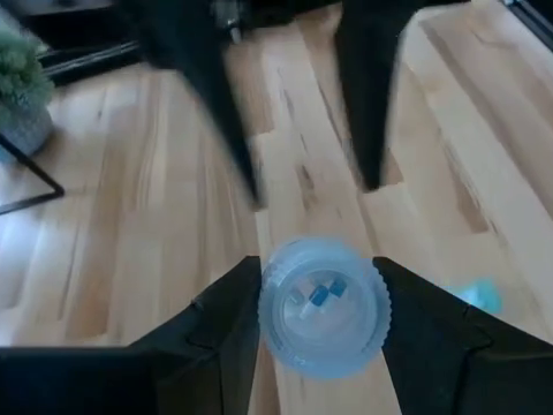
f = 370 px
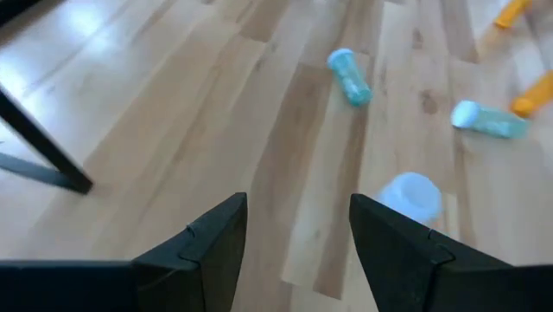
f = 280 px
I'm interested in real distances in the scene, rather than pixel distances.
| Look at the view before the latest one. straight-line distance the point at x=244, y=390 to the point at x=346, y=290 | 33 mm. |
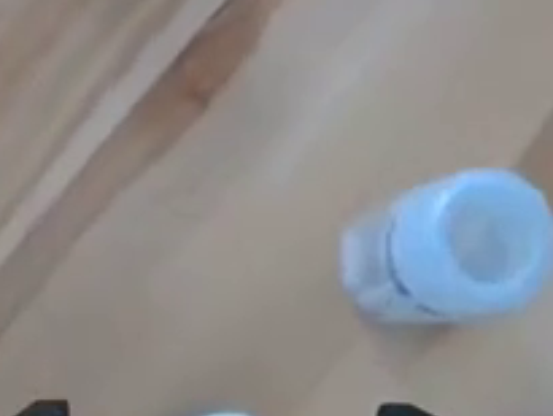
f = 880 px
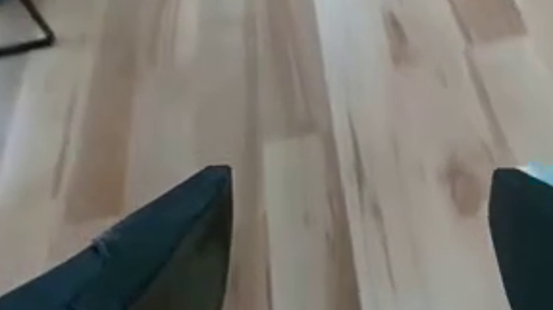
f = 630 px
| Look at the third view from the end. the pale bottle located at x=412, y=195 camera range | 174 mm. |
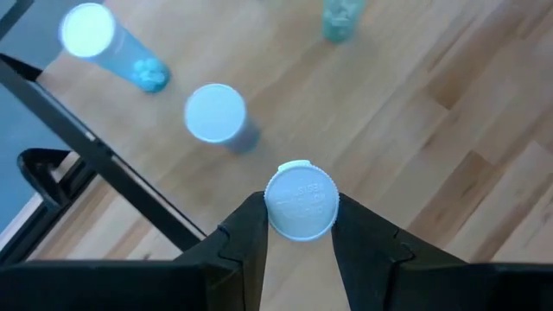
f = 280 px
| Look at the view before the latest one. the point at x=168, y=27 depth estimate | 467 mm. |
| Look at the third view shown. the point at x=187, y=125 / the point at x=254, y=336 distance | 63 mm. |
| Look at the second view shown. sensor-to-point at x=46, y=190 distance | 212 mm. |
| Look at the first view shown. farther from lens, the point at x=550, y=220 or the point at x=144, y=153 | The point at x=144, y=153. |
